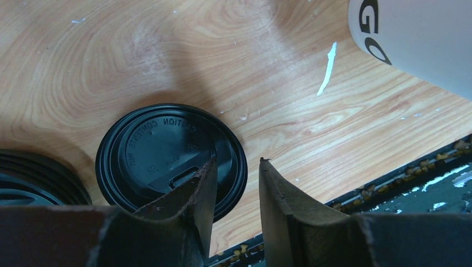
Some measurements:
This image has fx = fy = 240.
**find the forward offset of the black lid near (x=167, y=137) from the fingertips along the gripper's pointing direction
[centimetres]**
1.5 cm

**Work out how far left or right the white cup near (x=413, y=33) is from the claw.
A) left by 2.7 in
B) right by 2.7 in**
B

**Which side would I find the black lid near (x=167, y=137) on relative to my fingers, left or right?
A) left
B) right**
A

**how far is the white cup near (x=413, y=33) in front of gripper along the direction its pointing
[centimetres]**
0.8 cm

